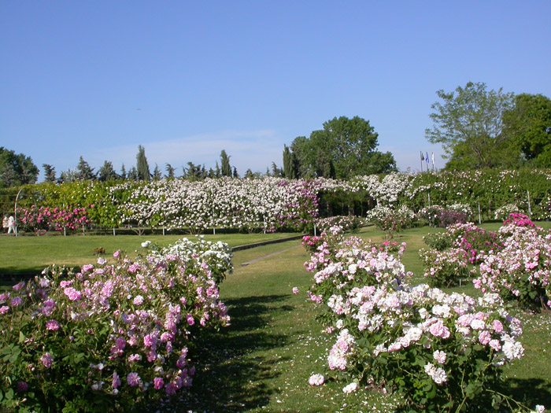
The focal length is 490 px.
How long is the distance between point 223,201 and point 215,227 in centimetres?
153

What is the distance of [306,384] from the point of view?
15.2 ft

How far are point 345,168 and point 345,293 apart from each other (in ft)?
201

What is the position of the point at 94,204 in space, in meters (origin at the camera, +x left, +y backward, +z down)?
(9.63, -26.16, -0.08)

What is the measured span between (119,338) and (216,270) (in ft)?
14.1

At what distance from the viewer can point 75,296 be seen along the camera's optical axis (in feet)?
11.1

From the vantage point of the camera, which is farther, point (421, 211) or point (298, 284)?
point (421, 211)

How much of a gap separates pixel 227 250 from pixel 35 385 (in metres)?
5.13

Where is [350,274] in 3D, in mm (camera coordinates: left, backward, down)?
(-784, -5117, 714)

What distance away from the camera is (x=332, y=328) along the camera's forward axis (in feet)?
17.7

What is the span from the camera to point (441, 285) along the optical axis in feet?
31.2

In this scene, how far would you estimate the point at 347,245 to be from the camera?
6.47 meters

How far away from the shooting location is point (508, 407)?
382 centimetres

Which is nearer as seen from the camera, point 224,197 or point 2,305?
point 2,305

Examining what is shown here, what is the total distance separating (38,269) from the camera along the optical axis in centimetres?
1231

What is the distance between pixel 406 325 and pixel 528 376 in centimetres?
225

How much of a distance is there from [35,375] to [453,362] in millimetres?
2421

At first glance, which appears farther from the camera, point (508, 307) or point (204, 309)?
point (204, 309)

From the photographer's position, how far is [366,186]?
3256 centimetres

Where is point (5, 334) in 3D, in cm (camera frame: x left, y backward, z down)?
(159, -290, 76)

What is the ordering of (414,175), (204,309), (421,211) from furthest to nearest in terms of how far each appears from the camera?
1. (414,175)
2. (421,211)
3. (204,309)

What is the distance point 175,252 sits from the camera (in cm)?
729

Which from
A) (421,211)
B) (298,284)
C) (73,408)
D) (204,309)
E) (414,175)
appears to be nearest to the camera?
(73,408)
